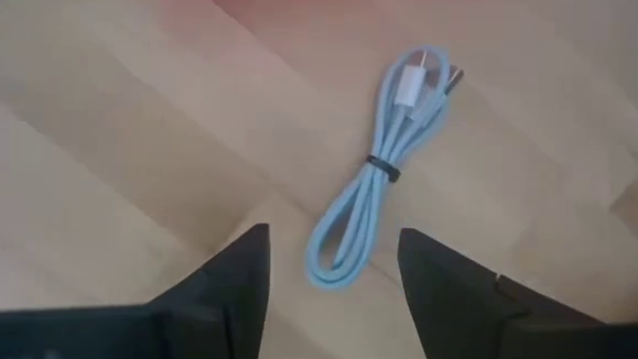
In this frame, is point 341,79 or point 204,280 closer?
point 204,280

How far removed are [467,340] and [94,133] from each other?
0.520 feet

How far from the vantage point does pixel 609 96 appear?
0.169m

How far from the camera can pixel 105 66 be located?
14.9 centimetres

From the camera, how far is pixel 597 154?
0.560 ft

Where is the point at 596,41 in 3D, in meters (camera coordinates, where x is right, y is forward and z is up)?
(0.127, 0.167, 0.063)

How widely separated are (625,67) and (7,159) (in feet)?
0.918

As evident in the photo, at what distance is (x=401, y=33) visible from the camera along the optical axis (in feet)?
0.522

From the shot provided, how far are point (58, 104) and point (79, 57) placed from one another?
2.2cm

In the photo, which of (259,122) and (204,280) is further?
(259,122)

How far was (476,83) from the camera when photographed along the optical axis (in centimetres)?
16.3

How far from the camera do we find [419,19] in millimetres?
159

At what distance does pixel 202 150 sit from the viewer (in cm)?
15.5

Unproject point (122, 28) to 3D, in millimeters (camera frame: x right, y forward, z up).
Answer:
(-83, 149, 64)

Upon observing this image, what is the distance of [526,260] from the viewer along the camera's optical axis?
6.75 inches

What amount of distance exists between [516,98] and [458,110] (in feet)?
0.090

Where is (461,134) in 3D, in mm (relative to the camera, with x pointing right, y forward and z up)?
(65, 165, 20)

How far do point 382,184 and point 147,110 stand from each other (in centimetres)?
10.7

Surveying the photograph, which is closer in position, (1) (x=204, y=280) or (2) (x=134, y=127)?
(1) (x=204, y=280)

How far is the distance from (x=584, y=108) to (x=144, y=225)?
0.208m

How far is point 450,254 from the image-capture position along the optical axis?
0.274 feet
